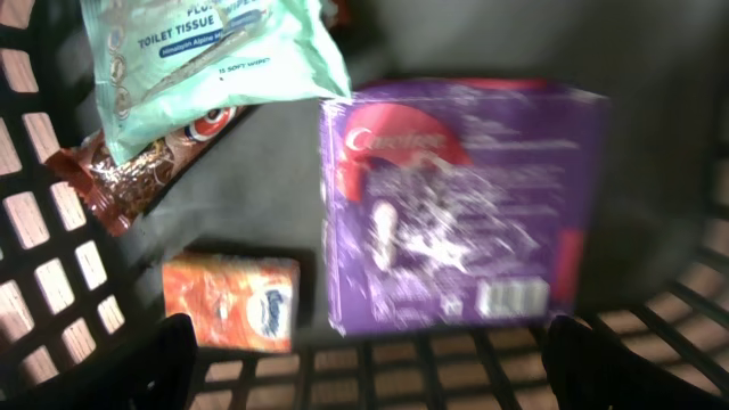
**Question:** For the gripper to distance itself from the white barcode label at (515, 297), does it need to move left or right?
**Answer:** Left

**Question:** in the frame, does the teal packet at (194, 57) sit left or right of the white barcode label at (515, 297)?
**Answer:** Left

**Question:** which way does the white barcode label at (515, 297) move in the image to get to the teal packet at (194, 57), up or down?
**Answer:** Up

